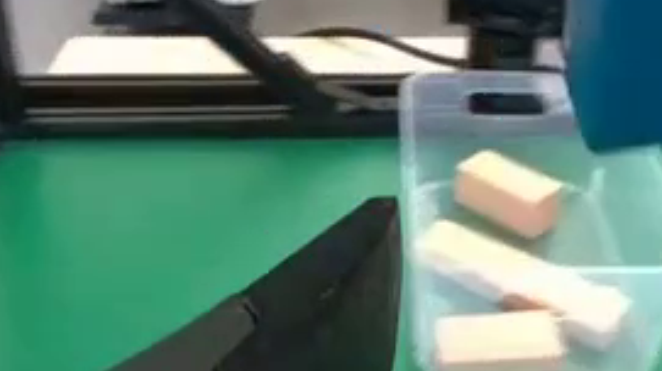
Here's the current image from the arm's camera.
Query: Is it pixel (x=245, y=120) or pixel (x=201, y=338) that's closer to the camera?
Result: Pixel (x=201, y=338).
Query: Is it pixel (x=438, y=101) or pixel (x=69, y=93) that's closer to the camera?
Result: Pixel (x=438, y=101).
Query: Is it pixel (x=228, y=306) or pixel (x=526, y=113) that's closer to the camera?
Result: Pixel (x=228, y=306).
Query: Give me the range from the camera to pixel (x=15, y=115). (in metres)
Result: 0.568 m.
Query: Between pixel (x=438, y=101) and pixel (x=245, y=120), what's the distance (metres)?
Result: 0.151 m.
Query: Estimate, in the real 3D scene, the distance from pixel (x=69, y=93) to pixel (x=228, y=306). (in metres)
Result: 0.565 m.
